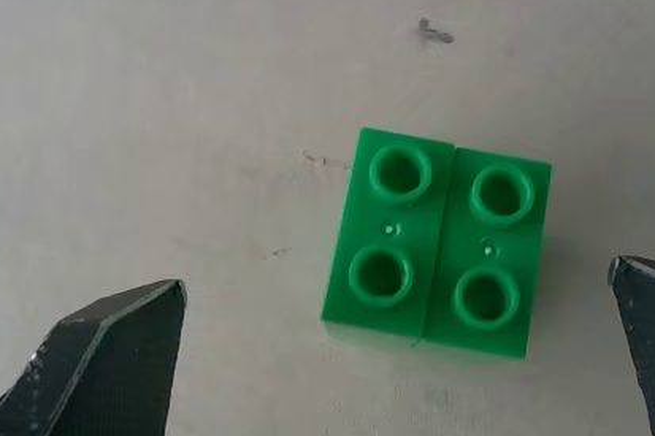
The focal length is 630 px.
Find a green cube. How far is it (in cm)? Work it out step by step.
Location: (435, 263)
Edge pixels: (342, 223), (538, 262)
Size in pixels = √((538 − 342)² + (262 − 223)²) = 200 px
Actual size ≈ 3.2 cm
Depth = focal length × actual size / size in pixels = 630 × 3.2 / 200 = 10.1 cm
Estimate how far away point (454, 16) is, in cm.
13.8
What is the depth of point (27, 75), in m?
0.14
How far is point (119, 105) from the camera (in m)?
0.13
